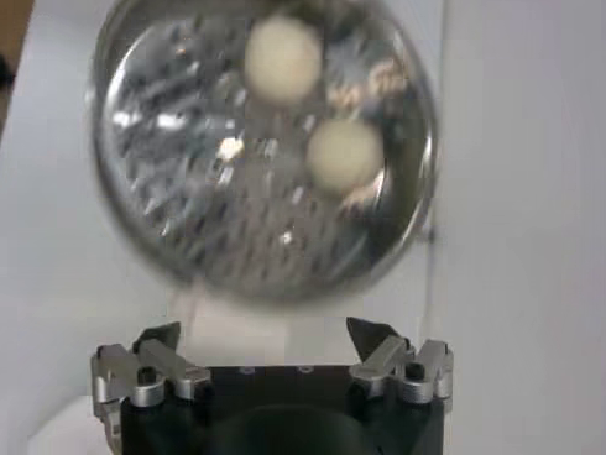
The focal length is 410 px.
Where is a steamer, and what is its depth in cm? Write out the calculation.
Location: (264, 148)
Edges: (95, 153), (435, 153)
Apparent size = 435 - 95 = 340 px
Physical size ≈ 29.9 cm
Distance from the camera = focal length * physical size / apparent size = 410 * 29.9 / 340 = 36.1 cm
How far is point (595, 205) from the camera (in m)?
0.423
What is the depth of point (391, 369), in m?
0.165
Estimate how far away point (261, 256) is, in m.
0.380
